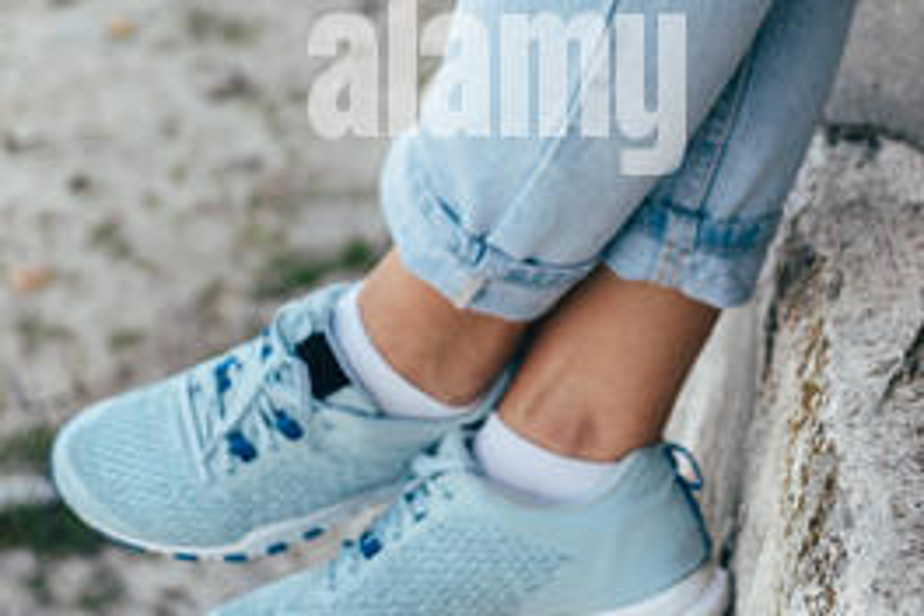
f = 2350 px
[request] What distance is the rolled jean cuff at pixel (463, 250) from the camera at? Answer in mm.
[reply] around 1097mm
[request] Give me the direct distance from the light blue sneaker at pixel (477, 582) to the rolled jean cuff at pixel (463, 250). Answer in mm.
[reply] around 169mm
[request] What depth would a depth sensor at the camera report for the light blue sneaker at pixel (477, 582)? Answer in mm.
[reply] around 1139mm
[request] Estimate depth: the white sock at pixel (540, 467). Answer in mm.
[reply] around 1153mm
